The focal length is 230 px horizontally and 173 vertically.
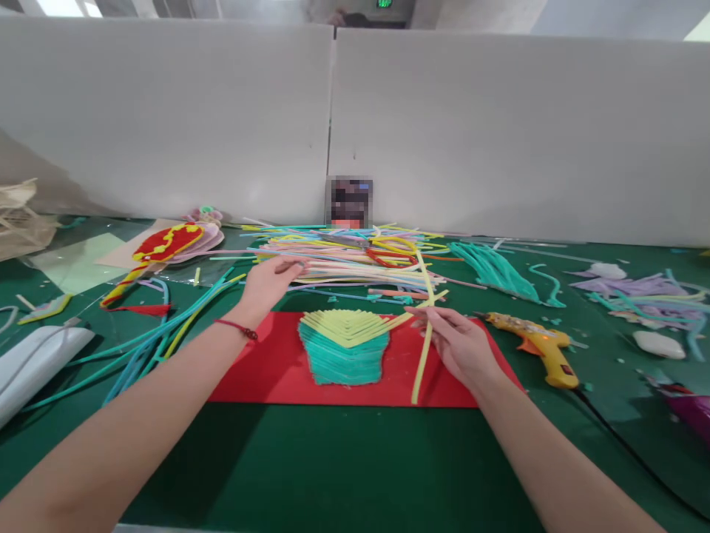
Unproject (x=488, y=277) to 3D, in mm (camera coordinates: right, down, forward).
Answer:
(254, 27, 483)

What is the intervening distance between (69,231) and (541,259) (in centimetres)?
110.0

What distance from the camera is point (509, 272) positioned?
1.607ft

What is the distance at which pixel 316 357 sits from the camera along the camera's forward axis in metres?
0.297

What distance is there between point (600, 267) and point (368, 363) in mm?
560

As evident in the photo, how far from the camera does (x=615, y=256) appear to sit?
24.06 inches

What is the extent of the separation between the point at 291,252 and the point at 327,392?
0.296 meters

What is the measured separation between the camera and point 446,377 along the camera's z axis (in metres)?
0.312

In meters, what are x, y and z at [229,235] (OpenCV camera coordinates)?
(-0.301, -0.099, 0.510)

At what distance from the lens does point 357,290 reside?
0.412 meters

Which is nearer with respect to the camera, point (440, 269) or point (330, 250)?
point (330, 250)

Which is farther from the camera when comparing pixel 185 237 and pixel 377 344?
pixel 185 237

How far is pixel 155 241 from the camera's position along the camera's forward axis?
41.8 cm

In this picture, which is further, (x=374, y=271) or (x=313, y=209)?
(x=313, y=209)

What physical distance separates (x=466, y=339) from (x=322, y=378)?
184mm

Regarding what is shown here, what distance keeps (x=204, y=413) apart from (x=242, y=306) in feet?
0.540

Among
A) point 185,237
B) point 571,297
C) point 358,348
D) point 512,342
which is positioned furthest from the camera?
point 571,297

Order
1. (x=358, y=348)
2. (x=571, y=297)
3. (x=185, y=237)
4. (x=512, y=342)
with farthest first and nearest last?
(x=571, y=297) > (x=185, y=237) > (x=512, y=342) > (x=358, y=348)

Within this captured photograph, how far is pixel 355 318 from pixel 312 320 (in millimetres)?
64

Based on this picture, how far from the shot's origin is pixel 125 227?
48.7cm

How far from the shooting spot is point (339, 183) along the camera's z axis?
471mm

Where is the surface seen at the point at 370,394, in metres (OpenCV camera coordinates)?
(0.016, 0.202, 0.277)

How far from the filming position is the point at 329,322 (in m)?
0.338
